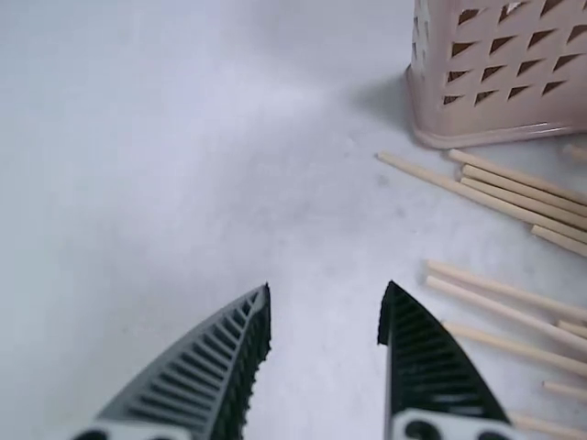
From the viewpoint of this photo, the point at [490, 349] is 19 cm away.
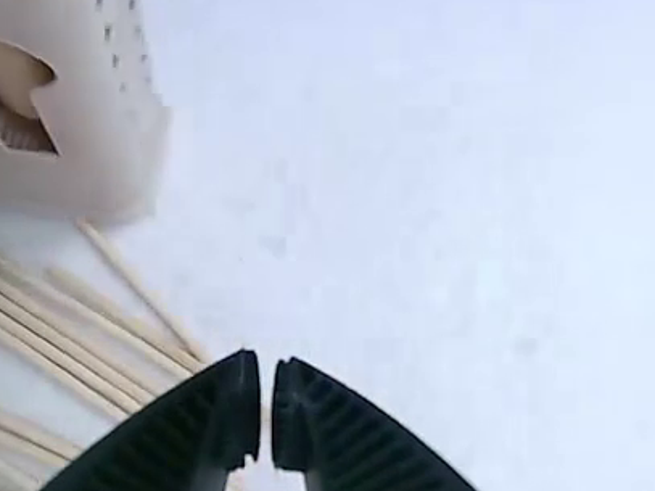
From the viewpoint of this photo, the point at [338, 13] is 39 cm away.
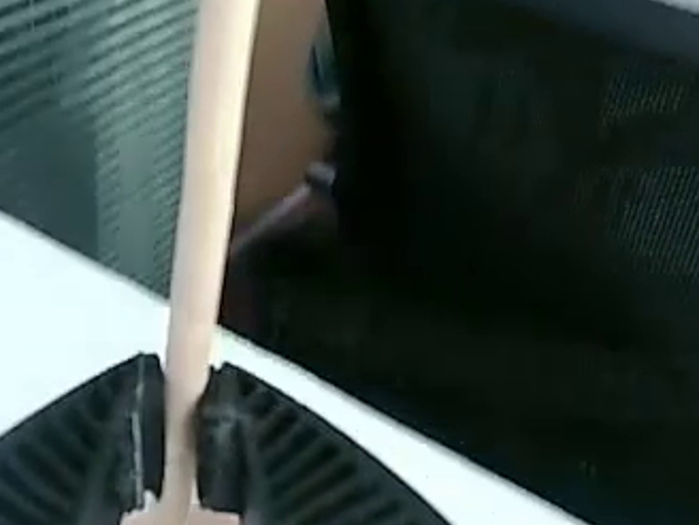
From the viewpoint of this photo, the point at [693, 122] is 50 cm away.
